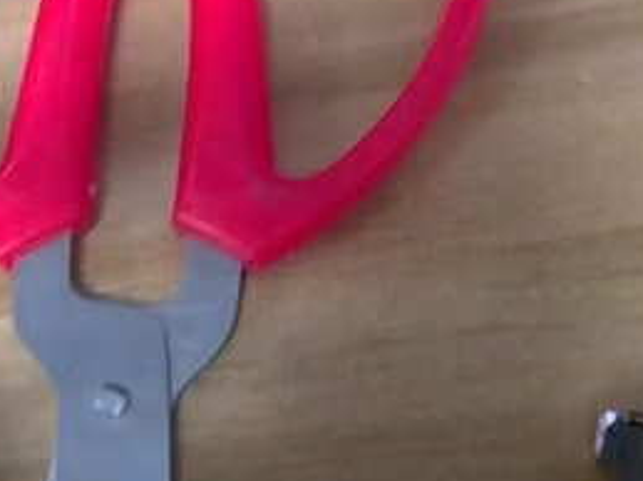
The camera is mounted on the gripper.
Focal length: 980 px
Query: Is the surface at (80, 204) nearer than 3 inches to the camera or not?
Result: no
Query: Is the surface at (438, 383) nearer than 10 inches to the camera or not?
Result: yes
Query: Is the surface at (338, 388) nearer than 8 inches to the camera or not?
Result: yes
